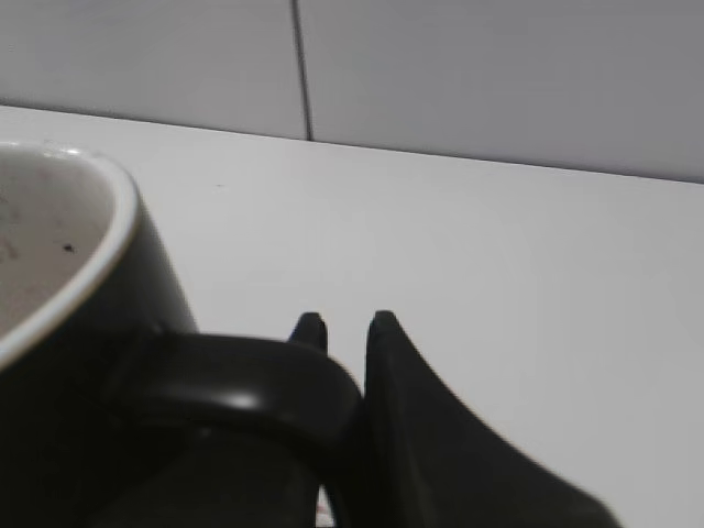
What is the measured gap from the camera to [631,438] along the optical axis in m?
0.20

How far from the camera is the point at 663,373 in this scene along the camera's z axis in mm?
222

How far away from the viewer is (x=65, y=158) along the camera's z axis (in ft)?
0.34

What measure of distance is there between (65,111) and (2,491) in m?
0.47

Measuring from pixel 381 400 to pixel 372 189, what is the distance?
0.847 ft

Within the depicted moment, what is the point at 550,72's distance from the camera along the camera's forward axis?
1.017 feet

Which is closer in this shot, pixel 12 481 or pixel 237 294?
pixel 12 481

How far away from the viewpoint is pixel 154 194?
0.35 m

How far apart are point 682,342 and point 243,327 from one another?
0.19 metres

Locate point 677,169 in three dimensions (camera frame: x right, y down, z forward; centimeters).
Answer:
(19.1, -4.4, 32.2)

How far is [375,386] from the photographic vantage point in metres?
0.10

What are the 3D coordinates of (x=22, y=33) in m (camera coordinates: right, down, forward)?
(-0.258, -0.164, 0.423)

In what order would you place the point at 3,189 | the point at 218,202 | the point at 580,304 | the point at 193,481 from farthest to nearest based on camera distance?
the point at 218,202 > the point at 580,304 > the point at 3,189 > the point at 193,481

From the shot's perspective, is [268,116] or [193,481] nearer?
[193,481]

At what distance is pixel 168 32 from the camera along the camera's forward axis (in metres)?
0.38

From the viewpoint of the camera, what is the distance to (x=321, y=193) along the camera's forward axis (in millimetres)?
342

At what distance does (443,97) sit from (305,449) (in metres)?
0.30
